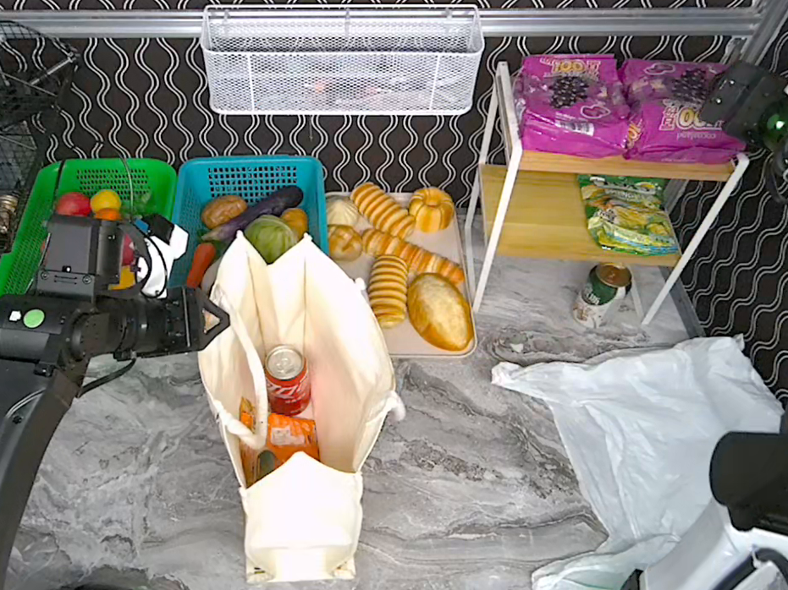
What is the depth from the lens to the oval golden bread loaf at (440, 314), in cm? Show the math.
Real size ~ 14.1 cm
Edge pixels: (421, 276), (459, 352)
Size in pixels = sqrt((459 - 421)**2 + (352 - 276)**2) = 85 px
Focal length ~ 630 px
Depth = focal length * real size / size in pixels = 630 * 14.1 / 85 = 104.5 cm
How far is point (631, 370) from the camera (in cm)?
95.5
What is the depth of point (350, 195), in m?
1.21
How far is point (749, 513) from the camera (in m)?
0.51
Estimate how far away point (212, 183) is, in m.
1.19
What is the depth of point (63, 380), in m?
0.48
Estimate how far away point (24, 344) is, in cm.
47.6
